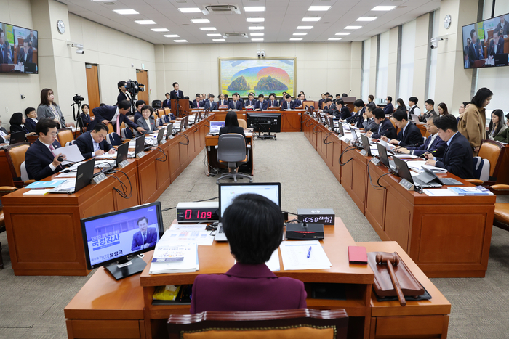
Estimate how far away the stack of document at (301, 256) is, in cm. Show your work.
Edges: (281, 255), (326, 254)
Physical size ≈ 22.6 cm
Apparent size = √((326 − 281)² + (255 − 254)²) = 45 px
Focal length ≈ 360 px
Distance from the camera = focal length × physical size ÷ apparent size = 360 × 22.6 ÷ 45 = 180.8 cm
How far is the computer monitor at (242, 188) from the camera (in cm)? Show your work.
Edges: (218, 201), (280, 200)
Physical size ≈ 37.4 cm
Apparent size = √((280 − 218)² + (201 − 200)²) = 62 px
Distance from the camera = focal length × physical size ÷ apparent size = 360 × 37.4 ÷ 62 = 217.2 cm
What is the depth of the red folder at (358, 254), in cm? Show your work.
Edges: (348, 254), (367, 254)
Physical size ≈ 9.2 cm
Apparent size = 367 − 348 = 19 px
Distance from the camera = focal length × physical size ÷ apparent size = 360 × 9.2 ÷ 19 = 174.3 cm
